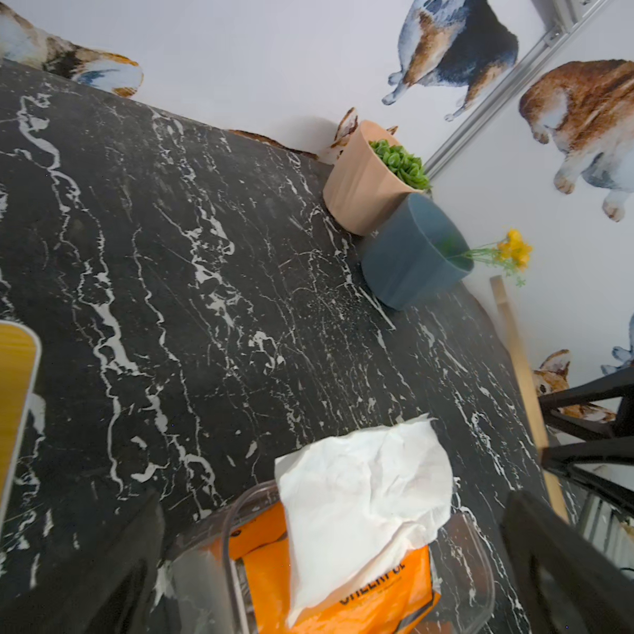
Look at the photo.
### Estimate how much forward motion is left before the fingertips draw even with the tissue paper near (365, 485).
8.2 centimetres

### Left or right: which way must the jaws travel to line up with the blue pot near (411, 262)?
right

### The blue pot: still ahead of the fingertips after they advance 60 centimetres in the direction they face?
no

### Give me the side offset to the tissue paper, measured from the fingertips.
1.6 centimetres right

